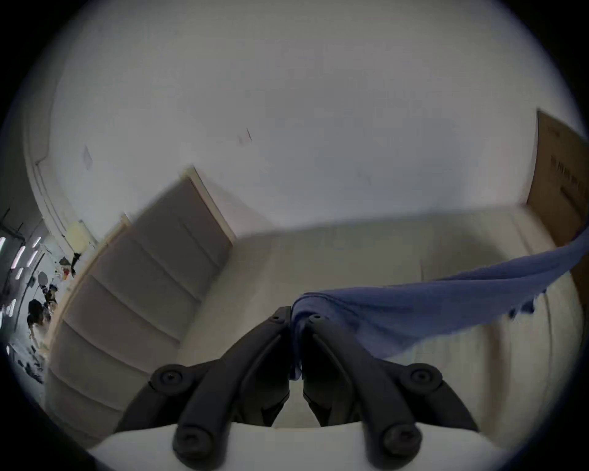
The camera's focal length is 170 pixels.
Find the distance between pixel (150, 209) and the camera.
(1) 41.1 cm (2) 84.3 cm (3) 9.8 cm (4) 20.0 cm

1

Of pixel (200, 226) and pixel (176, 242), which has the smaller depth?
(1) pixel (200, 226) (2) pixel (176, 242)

2

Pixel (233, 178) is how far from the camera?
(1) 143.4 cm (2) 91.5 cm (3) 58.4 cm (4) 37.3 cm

3

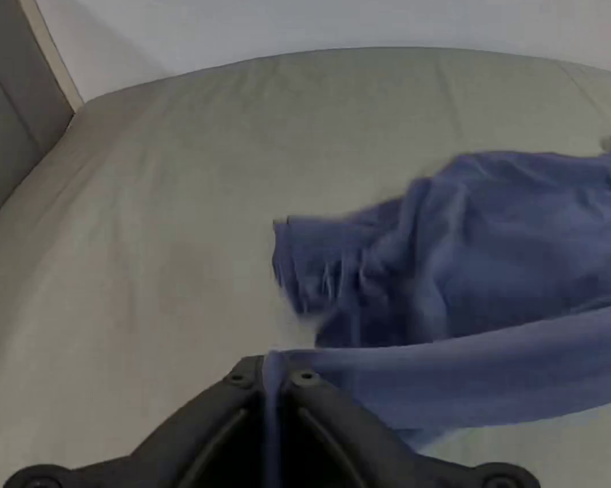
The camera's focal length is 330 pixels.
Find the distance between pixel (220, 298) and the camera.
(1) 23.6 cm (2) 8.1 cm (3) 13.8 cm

1

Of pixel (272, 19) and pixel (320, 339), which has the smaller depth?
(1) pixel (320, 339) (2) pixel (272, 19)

1

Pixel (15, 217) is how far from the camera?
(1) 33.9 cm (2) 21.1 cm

1

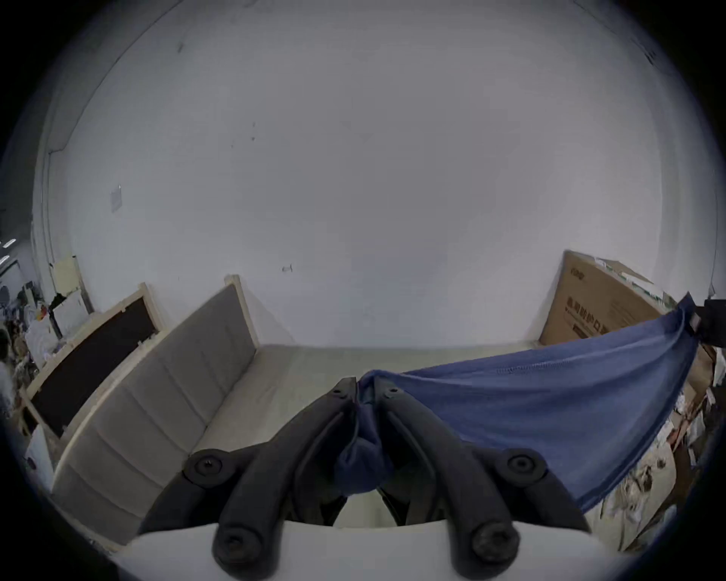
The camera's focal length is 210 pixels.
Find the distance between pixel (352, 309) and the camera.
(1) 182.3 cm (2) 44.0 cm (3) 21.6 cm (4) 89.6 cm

4

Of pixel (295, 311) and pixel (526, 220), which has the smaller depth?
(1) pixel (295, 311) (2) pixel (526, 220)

2

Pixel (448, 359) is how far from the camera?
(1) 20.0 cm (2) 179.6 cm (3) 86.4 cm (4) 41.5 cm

3

